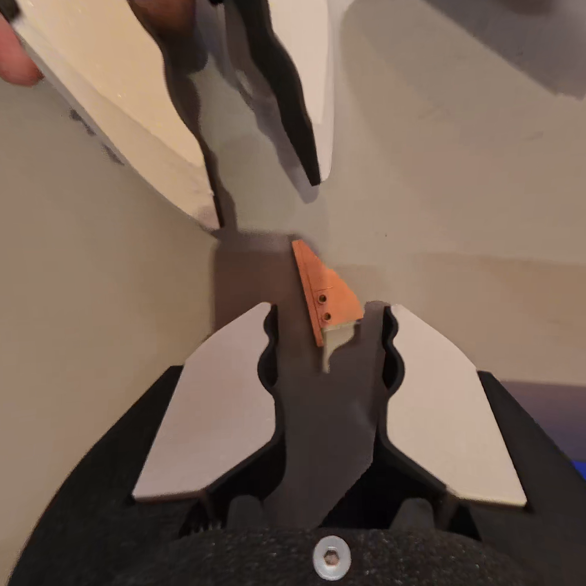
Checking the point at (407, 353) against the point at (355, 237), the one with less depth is the point at (407, 353).
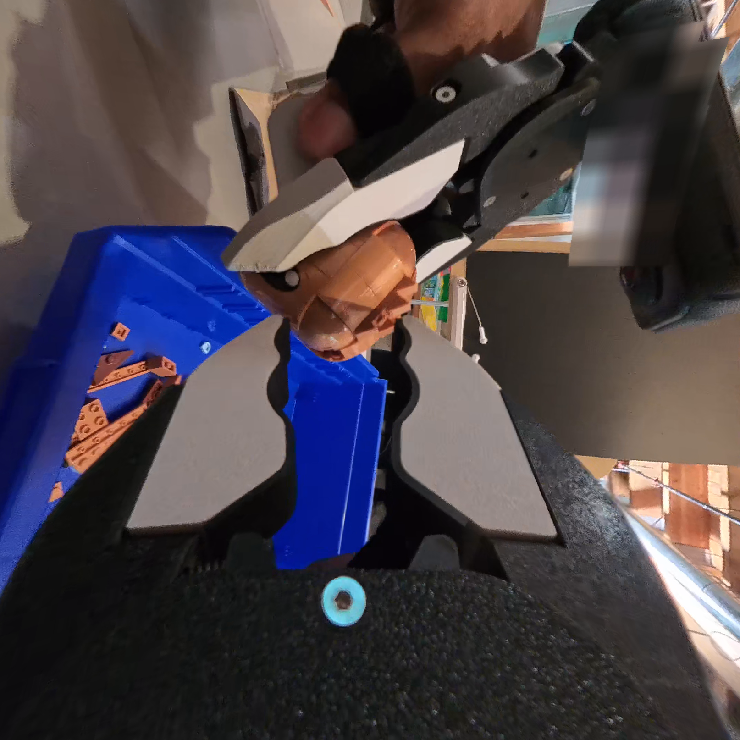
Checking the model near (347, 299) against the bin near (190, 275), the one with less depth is the model.
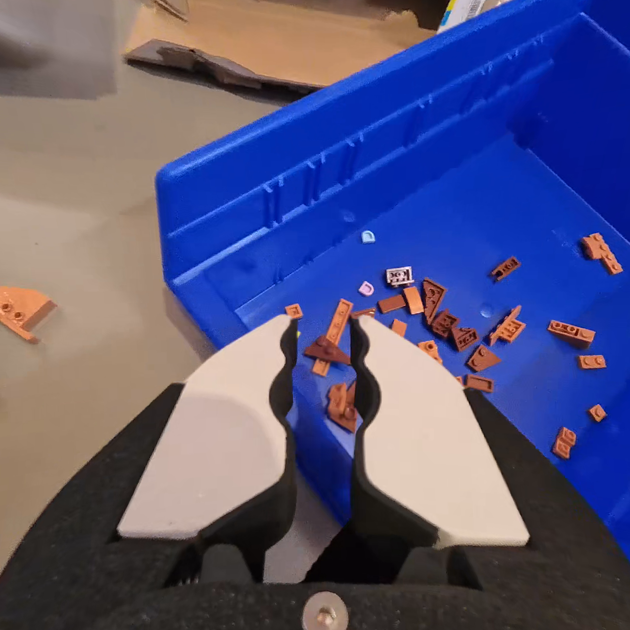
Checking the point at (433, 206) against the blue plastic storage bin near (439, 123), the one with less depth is the blue plastic storage bin near (439, 123).
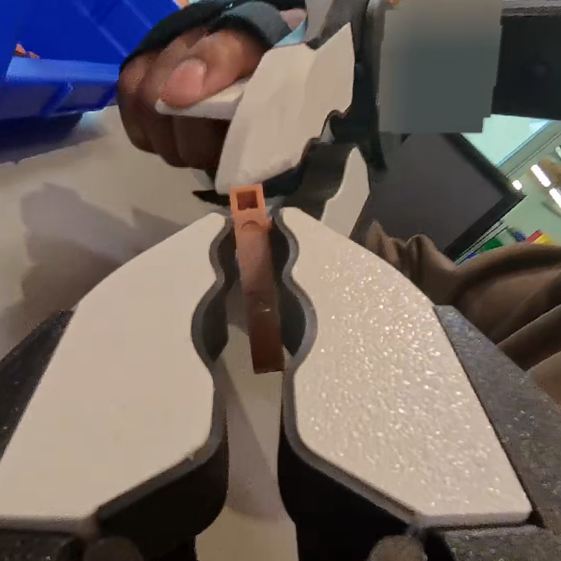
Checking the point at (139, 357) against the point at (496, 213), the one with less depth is the point at (139, 357).
